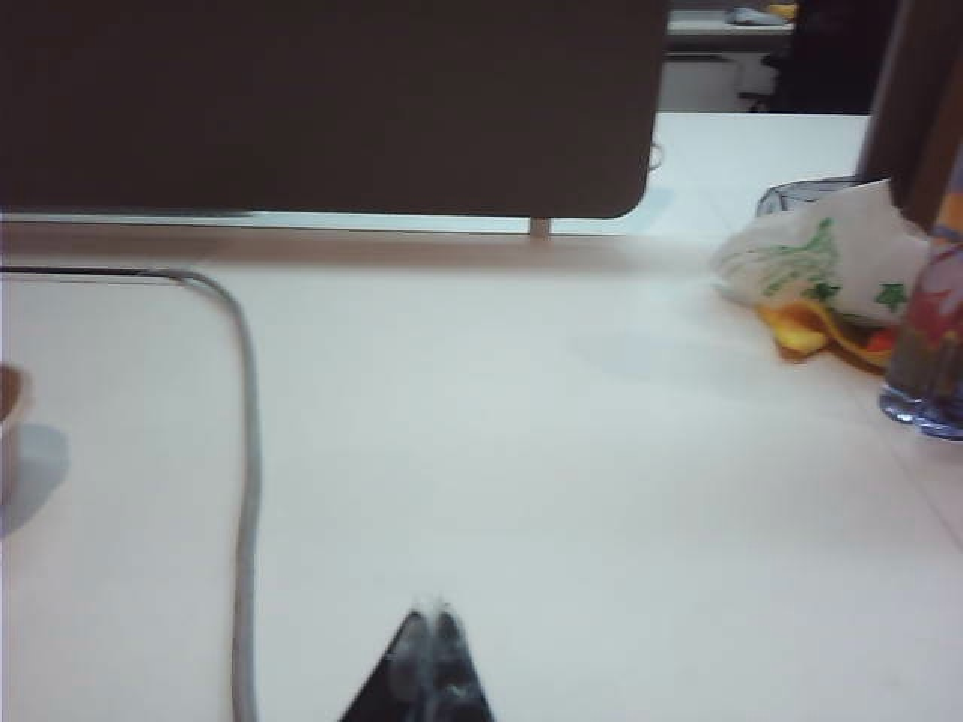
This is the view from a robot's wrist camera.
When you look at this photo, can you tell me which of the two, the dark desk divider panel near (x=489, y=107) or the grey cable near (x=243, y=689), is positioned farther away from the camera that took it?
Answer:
The dark desk divider panel
